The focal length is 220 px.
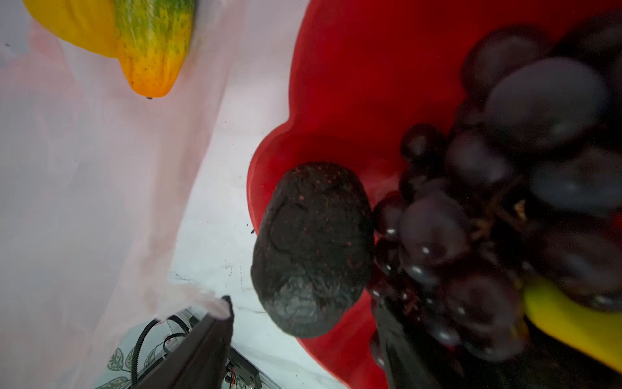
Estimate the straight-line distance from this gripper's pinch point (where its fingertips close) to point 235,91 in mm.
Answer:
144

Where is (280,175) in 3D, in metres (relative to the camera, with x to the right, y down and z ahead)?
(-0.011, -0.004, 0.106)

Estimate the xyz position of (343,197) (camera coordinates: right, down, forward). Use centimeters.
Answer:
(1.6, 0.5, 8.4)

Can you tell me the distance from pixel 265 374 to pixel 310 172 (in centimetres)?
42.0

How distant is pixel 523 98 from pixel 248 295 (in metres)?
0.308

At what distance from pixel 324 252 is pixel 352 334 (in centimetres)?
10.5

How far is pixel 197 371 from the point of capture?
0.066 m

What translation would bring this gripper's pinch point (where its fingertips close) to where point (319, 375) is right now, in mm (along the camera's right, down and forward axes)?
(21, 169, 171)

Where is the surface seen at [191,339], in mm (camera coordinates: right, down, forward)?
(-35, 46, 69)

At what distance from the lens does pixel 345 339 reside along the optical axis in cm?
14.9

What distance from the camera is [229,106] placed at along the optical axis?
0.172 meters

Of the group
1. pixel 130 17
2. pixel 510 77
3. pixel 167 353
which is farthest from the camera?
pixel 167 353

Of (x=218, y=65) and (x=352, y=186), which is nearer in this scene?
(x=352, y=186)

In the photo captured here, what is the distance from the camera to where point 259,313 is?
0.289 meters

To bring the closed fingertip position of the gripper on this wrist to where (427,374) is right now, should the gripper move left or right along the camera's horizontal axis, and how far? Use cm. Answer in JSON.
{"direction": "right", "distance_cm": 3.4}

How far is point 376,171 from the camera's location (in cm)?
11.2

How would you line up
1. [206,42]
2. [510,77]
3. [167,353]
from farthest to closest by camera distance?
[167,353], [206,42], [510,77]

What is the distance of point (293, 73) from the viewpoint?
0.079 meters

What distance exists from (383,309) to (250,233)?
16.5 centimetres

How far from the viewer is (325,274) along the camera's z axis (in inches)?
3.04

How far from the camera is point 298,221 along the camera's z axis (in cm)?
8.2

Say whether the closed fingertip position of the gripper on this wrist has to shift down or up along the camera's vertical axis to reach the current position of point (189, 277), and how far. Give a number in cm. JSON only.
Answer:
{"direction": "down", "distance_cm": 10.6}

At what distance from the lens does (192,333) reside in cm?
7.1

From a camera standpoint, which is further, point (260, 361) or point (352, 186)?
point (260, 361)

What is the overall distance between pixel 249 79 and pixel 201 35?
0.052m
